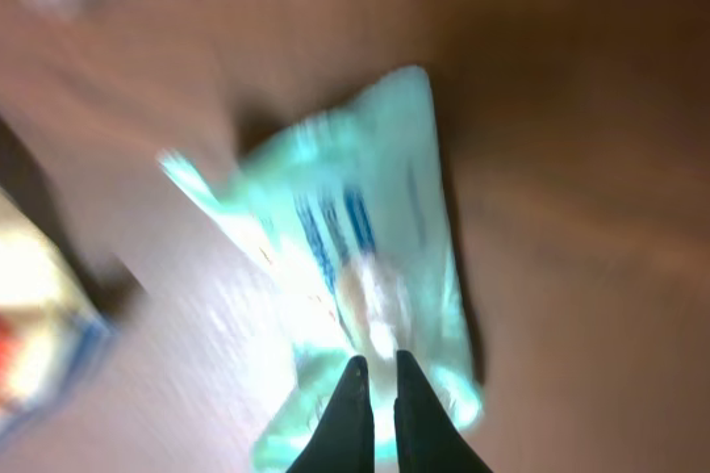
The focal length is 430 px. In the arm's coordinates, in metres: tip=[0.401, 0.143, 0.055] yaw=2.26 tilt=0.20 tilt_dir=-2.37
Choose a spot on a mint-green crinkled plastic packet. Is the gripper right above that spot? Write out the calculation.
Mint-green crinkled plastic packet: at (329, 205)
Where the gripper would land: (374, 293)
Error right in the picture ≈ -0.014 m
Error up in the picture ≈ 0.033 m
Picture right, in the arm's axes = (cos(yaw), sin(yaw)) = (cos(2.26), sin(2.26)) = (-0.636, 0.772)
Picture up, in the arm's axes = (-sin(yaw), cos(yaw)) = (-0.772, -0.636)
Move = error right × picture right + error up × picture up = -0.014 × (-0.636, 0.772) + 0.033 × (-0.772, -0.636) = (-0.017, -0.032) m
Target = tip + move = (0.401, 0.143) + (-0.017, -0.032) = (0.384, 0.111) m
Length of the move = √((-0.017)² + (-0.032)²) = 0.036 m
Lined up (within 0.02 m)? 0.036 ≥ 0.02, so no
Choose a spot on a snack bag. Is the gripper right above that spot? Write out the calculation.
Snack bag: at (30, 330)
Where the gripper would land: (374, 293)
Error right in the picture ≈ -0.112 m
Error up in the picture ≈ -0.007 m
Picture right, in the arm's axes = (cos(yaw), sin(yaw)) = (cos(2.26), sin(2.26)) = (-0.636, 0.772)
Picture up, in the arm's axes = (-sin(yaw), cos(yaw)) = (-0.772, -0.636)
Move = error right × picture right + error up × picture up = -0.112 × (-0.636, 0.772) + (-0.007) × (-0.772, -0.636) = (0.077, -0.082) m
Target = tip + move = (0.401, 0.143) + (0.077, -0.082) = (0.478, 0.061) m
Length of the move = √(0.077² + (-0.082)²) = 0.112 m
Lined up (within 0.02 m)? 0.112 ≥ 0.02, so no
